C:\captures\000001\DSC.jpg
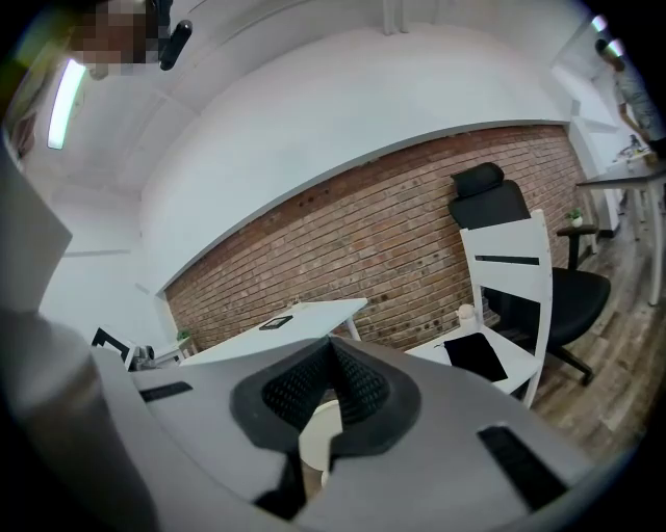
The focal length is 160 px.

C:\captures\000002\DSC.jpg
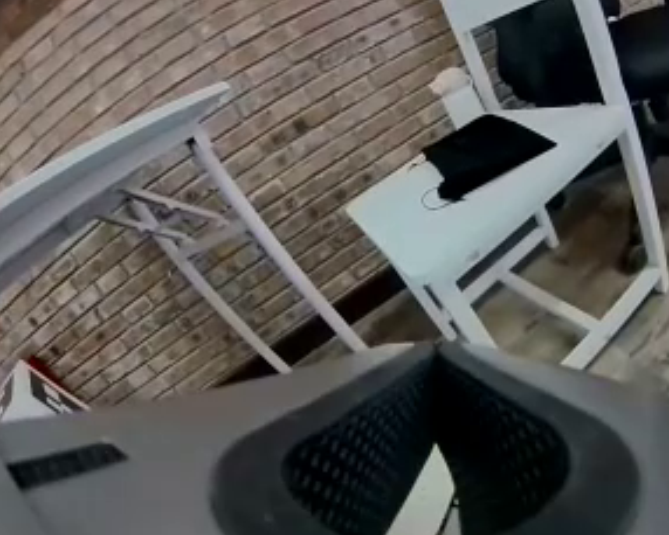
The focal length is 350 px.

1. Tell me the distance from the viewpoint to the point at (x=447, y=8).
55.6 centimeters.
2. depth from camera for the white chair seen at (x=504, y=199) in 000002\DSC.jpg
36.4 centimeters.
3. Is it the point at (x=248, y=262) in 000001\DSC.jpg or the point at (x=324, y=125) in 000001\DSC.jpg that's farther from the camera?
The point at (x=248, y=262) in 000001\DSC.jpg.
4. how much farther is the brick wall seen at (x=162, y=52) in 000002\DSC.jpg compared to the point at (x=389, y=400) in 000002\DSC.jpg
72.4 centimeters.
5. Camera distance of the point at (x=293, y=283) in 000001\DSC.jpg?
102.5 centimeters.
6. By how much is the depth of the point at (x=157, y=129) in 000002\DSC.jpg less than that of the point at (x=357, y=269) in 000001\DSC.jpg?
44.2 centimeters.
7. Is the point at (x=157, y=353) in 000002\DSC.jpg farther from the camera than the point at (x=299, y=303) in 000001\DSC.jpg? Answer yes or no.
Yes.
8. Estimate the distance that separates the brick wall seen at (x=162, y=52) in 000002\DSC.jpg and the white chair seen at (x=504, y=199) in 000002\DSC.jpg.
92.4 centimeters.
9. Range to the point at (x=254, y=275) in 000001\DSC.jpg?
108.9 centimeters.
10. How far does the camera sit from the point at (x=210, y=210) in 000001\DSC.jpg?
99.6 centimeters.
